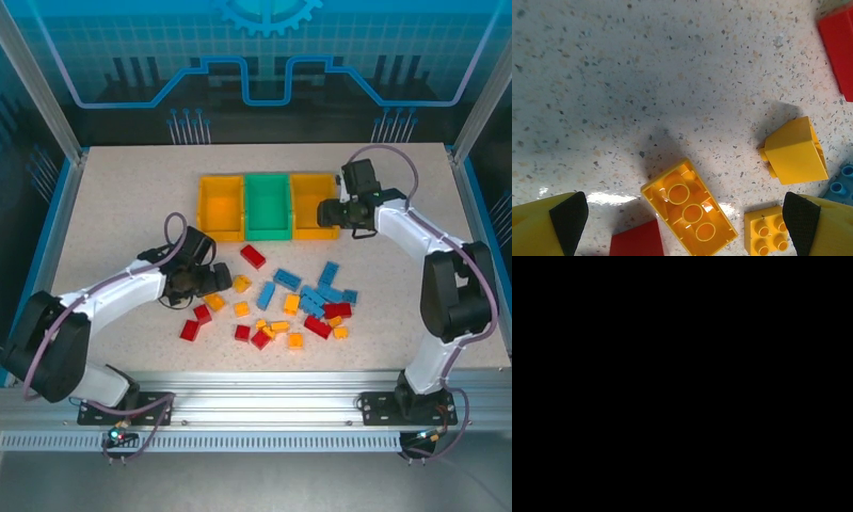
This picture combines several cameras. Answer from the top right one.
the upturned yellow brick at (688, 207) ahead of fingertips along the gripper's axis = 0.9 inches
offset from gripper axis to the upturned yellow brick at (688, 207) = Right 0.1 inches and down 1.1 inches
